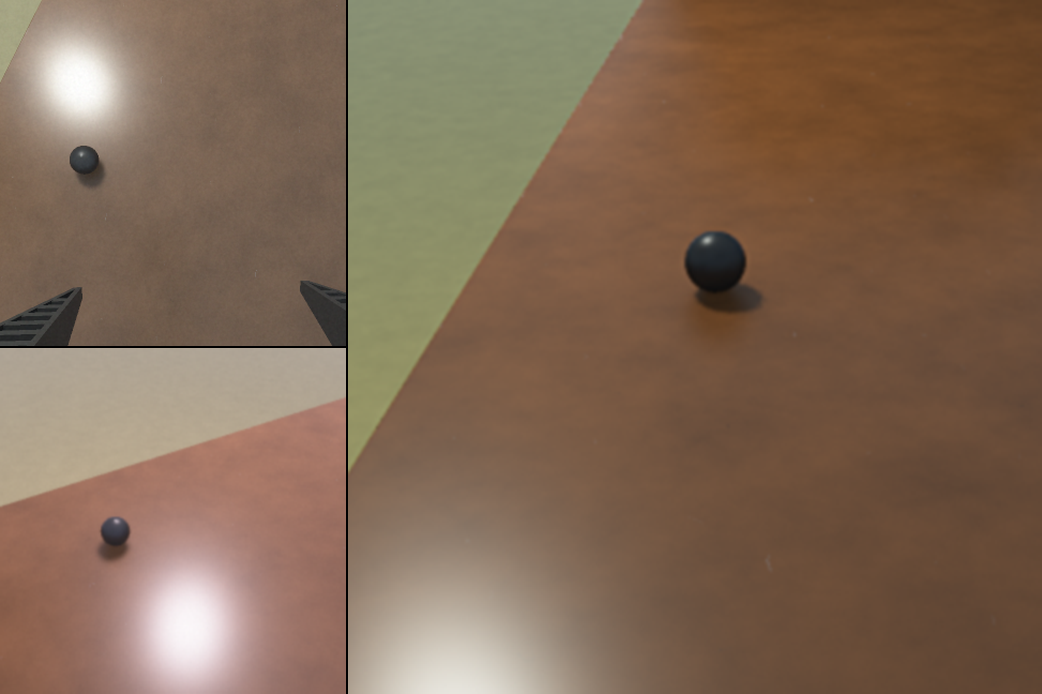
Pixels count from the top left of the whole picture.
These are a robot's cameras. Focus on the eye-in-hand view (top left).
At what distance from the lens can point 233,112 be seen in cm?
44.9

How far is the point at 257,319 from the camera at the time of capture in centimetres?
40.3

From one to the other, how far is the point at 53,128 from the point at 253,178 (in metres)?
0.265

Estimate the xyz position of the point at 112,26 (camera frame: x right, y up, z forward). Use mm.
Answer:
(-83, 203, 463)

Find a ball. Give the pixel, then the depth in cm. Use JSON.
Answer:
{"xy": [83, 159], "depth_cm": 39.1}

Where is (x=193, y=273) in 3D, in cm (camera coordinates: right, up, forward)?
(2.4, -12.2, 40.8)

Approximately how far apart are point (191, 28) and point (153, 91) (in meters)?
0.108

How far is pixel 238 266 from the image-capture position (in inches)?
16.26

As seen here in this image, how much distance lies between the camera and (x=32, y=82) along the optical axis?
0.441 metres

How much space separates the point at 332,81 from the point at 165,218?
29.7 cm

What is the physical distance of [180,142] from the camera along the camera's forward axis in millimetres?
437

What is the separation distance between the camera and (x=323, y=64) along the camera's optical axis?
47.0cm

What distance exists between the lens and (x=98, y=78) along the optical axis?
0.447m

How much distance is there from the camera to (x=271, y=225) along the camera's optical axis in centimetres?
42.5
